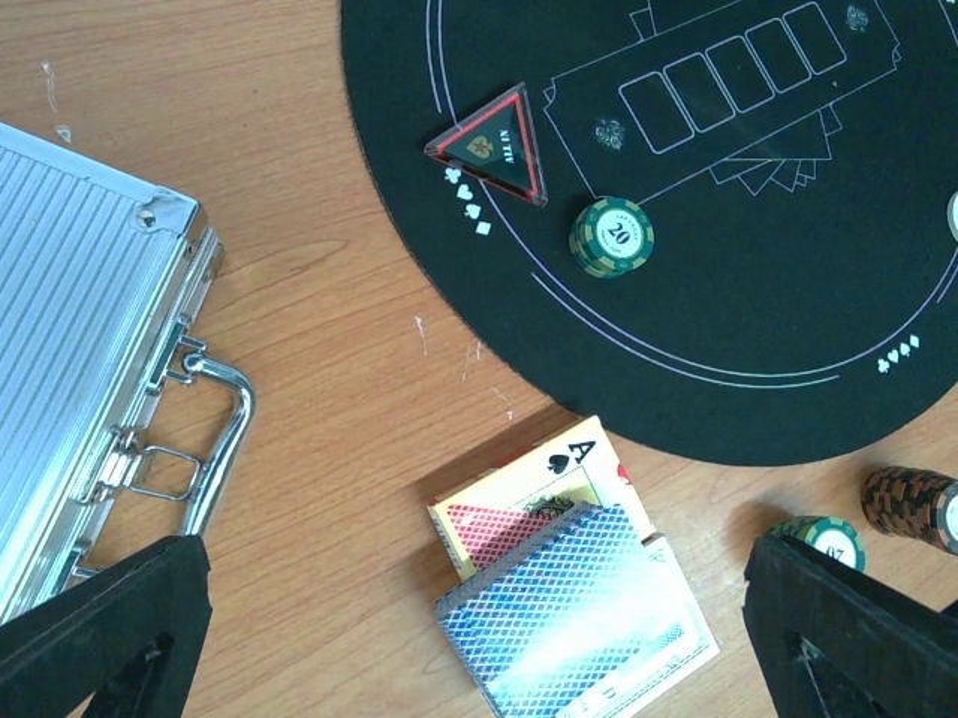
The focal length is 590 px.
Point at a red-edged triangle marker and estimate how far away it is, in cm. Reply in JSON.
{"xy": [490, 145], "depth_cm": 31.0}
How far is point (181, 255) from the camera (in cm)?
21.5
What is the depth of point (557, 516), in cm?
27.4
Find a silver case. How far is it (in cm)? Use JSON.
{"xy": [108, 253], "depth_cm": 20.3}
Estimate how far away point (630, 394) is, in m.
0.315
